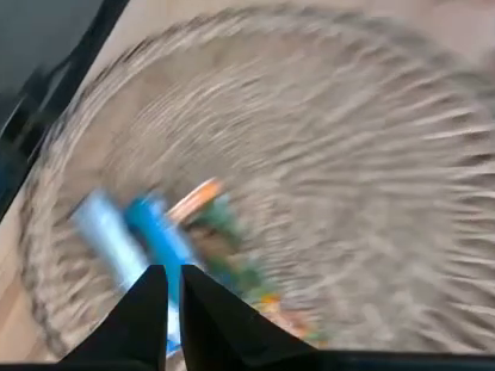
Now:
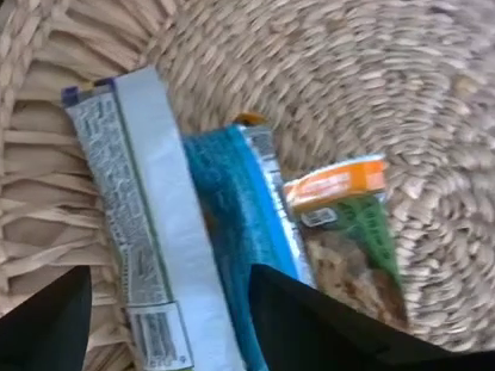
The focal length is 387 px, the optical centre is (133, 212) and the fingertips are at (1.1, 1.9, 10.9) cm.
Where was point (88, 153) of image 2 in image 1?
[84, 234]
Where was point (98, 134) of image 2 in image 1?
[85, 226]
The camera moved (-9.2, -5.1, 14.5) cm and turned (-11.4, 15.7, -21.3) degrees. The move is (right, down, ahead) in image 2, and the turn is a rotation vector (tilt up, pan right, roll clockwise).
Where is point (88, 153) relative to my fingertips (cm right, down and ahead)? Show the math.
Same point in image 1: (84, 234)
Lens distortion: small
Without the rotation = (84, 234) rotated by (11.4, -15.7, 21.3) degrees = (-20, 114)
Disparity in x = -20 - 88 = -108 px
Pixels from centre = -20 - 133 = -153 px
Depth = (focal length * move right - pixels from centre * move ahead) / disparity = (387 * (-9.2) - (-153) * 14.5) / (-108) = (-3560.4 - (-2218.5)) / (-108) = -1341.9 / (-108) = 12.4 cm
Right of the camera = (x - centre x) * depth / focal length = (88 - 133) * 12.4 / 387 = -1.4 cm
Down from the camera = (y - centre y) * depth / focal length = (153 - 212) * 12.4 / 387 = -1.9 cm
Offset = (right, down, depth) - fingertips = (-1.4, -1.9, 12.4) - (1.1, 1.9, 10.9) = (-2.5, -3.8, 1.5) cm
Between the fingers? no
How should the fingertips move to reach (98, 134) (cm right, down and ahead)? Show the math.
Same point in image 1: (85, 226)
Lens distortion: small
Without the rotation = (85, 226) rotated by (11.4, -15.7, 21.3) degrees = (-16, 107)
Disparity in x = -16 - 98 = -114 px
Pixels from centre = -16 - 133 = -149 px
Depth = (focal length * move right - pixels from centre * move ahead) / disparity = (387 * (-9.2) - (-149) * 14.5) / (-114) = (-3560.4 - (-2160.5)) / (-114) = -1399.9 / (-114) = 12.3 cm
Right of the camera = (x - centre x) * depth / focal length = (98 - 133) * 12.3 / 387 = -1.1 cm
Down from the camera = (y - centre y) * depth / focal length = (134 - 212) * 12.3 / 387 = -2.5 cm
Offset = (right, down, depth) - fingertips = (-1.1, -2.5, 12.3) - (1.1, 1.9, 10.9) = (-2.2, -4.4, 1.4) cm
Between the fingers? no
